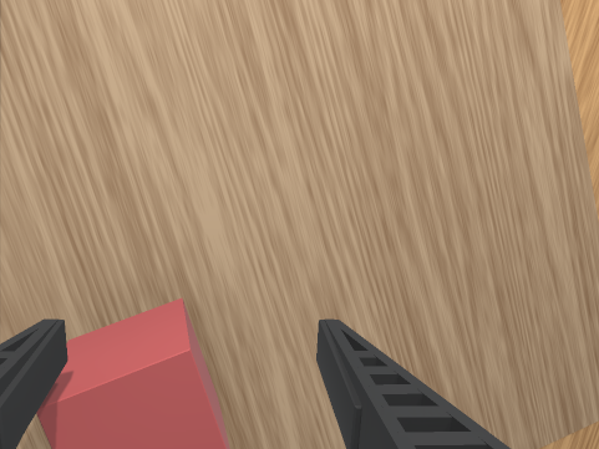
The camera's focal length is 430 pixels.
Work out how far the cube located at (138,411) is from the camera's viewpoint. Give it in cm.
Around 13.1 cm

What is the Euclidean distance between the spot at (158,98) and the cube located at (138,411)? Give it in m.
Around 0.113 m

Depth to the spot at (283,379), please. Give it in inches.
Around 7.8 in

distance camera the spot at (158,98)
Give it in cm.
Around 16.2 cm

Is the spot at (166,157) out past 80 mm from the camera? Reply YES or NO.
YES

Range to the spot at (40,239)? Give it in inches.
Around 6.1 in

